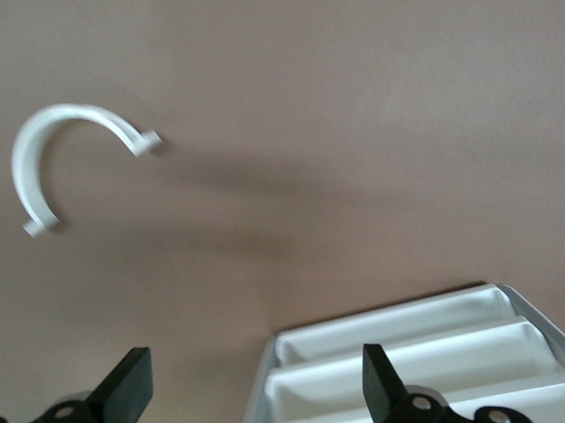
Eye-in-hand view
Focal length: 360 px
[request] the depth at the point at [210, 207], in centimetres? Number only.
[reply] 41
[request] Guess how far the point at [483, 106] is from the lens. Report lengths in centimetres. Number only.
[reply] 35
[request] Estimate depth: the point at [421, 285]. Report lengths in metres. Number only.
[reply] 0.40
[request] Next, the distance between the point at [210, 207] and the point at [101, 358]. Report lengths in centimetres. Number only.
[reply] 28
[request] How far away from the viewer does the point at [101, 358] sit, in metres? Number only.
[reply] 0.48
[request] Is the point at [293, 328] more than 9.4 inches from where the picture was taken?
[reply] Yes.
